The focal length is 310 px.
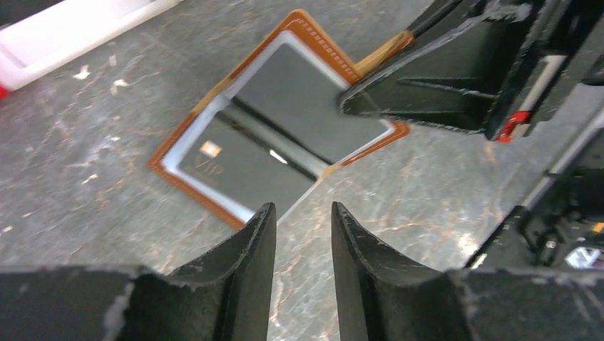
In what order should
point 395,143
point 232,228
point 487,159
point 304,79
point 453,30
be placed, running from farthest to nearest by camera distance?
point 487,159, point 395,143, point 232,228, point 304,79, point 453,30

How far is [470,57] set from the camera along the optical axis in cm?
14.8

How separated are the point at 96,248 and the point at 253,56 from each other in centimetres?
18.1

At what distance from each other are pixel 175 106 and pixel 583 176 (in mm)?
443

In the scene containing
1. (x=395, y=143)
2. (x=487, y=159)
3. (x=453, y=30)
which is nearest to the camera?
(x=453, y=30)

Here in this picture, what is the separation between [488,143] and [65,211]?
39.5 centimetres

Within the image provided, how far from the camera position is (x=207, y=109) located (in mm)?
192

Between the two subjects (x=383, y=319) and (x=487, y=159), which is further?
(x=487, y=159)

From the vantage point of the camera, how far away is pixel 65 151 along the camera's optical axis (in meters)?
0.222

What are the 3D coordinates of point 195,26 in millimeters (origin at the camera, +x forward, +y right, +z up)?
(251, -87, 117)

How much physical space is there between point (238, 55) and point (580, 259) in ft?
1.482

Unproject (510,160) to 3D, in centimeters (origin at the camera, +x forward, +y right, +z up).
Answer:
(34.3, 23.7, 1.1)

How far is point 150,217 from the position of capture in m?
0.236

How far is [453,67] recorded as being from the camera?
15.3 centimetres

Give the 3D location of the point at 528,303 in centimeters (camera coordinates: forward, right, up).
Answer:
(3.1, 2.3, -1.4)

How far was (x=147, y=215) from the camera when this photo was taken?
0.772ft

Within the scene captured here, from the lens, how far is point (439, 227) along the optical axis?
311 millimetres

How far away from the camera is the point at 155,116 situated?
24.0 cm

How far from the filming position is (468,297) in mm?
31

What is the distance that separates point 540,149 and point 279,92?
0.349m

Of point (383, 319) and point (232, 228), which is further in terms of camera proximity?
point (232, 228)

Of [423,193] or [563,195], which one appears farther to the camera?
[563,195]

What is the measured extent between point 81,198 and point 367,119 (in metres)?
0.209
